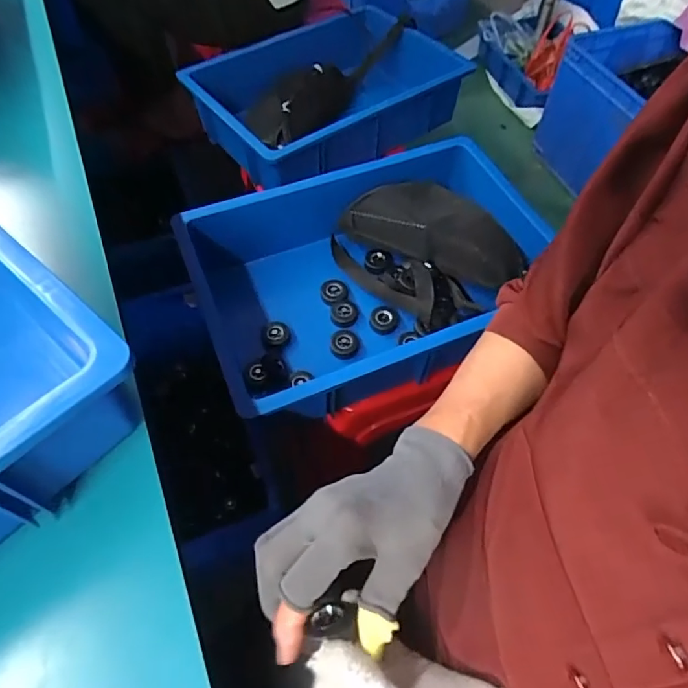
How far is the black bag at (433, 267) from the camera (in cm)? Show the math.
Edge pixels: (353, 200), (479, 313)
True size ≈ 23.4 cm
Size in the image = √((479 − 353)² + (313 − 200)²) = 169 px
Focal length ≈ 510 px
Distance from the camera = focal length × true size ÷ size in the image = 510 × 23.4 ÷ 169 = 70.6 cm
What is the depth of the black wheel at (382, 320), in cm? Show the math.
Edge pixels: (369, 320), (399, 320)
True size ≈ 4.0 cm
Size in the image = 399 − 369 = 30 px
Distance from the camera = focal length × true size ÷ size in the image = 510 × 4.0 ÷ 30 = 68.0 cm
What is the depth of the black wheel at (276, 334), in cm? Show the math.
Edge pixels: (261, 334), (291, 334)
True size ≈ 4.0 cm
Size in the image = 291 − 261 = 30 px
Distance from the camera = focal length × true size ÷ size in the image = 510 × 4.0 ÷ 30 = 68.0 cm
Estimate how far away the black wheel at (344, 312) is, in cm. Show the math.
Edge pixels: (330, 313), (358, 313)
True size ≈ 3.9 cm
Size in the image = 358 − 330 = 28 px
Distance from the camera = focal length × true size ÷ size in the image = 510 × 3.9 ÷ 28 = 71.0 cm
